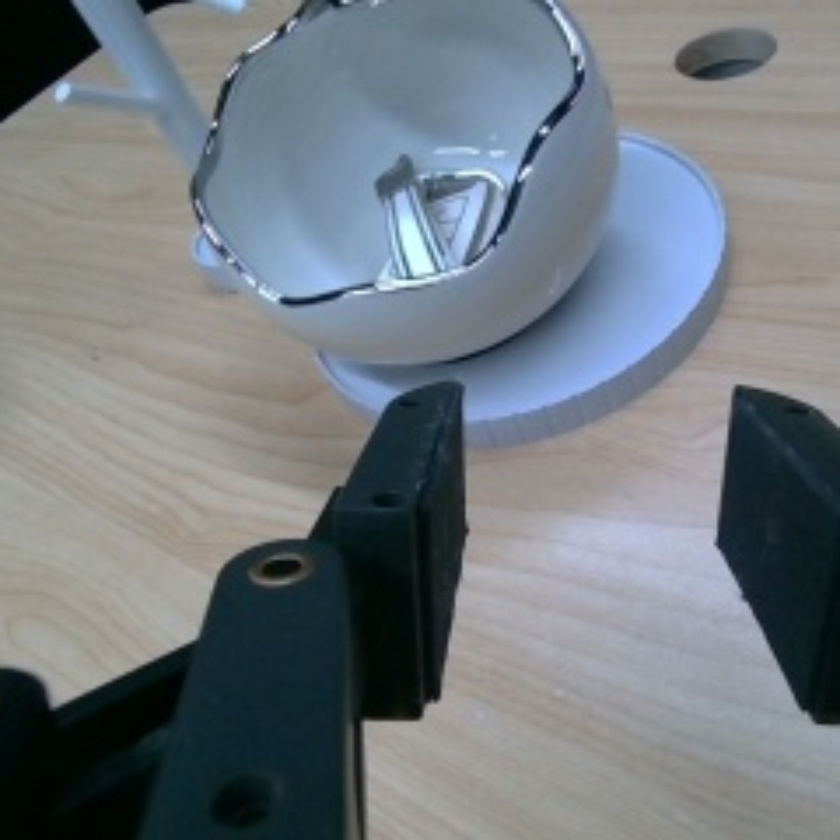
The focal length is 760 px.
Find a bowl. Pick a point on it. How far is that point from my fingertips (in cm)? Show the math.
Where the fingertips would meet: at (594, 464), depth ≈ 11.2 cm
Bowl: at (407, 166), depth ≈ 28.9 cm
Ahead = object depth − fingertip depth = 28.9 − 11.2 = 17.7 cm
Right of the fingertips ≈ -5.7 cm
Down from the fingertips ≈ -10.3 cm
Straight-line distance = √(ahead² + right² + down²) = √(17.7² + (-5.7)² + (-10.3)²) = 21.3 cm
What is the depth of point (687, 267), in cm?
26.8
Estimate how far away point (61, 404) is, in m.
0.341
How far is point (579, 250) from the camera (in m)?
0.234
